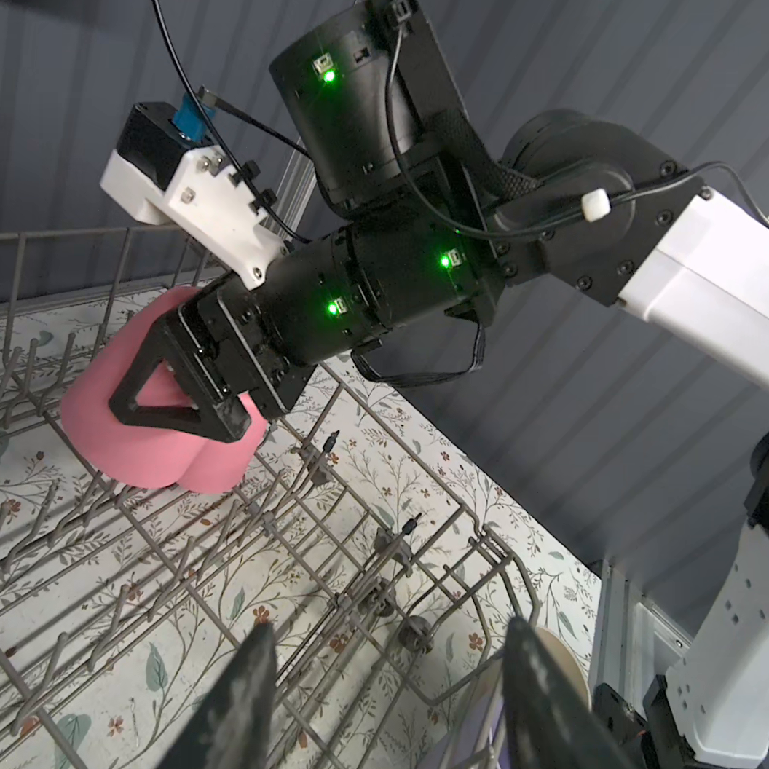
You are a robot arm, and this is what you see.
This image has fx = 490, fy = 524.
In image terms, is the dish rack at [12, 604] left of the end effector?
yes

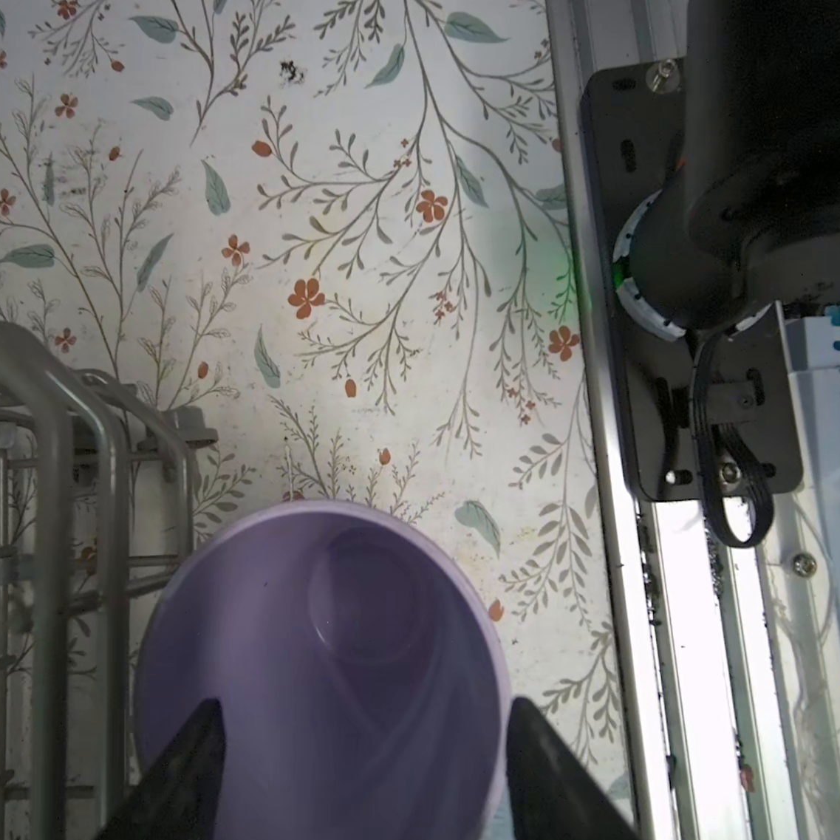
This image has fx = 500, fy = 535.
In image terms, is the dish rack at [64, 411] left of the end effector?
yes

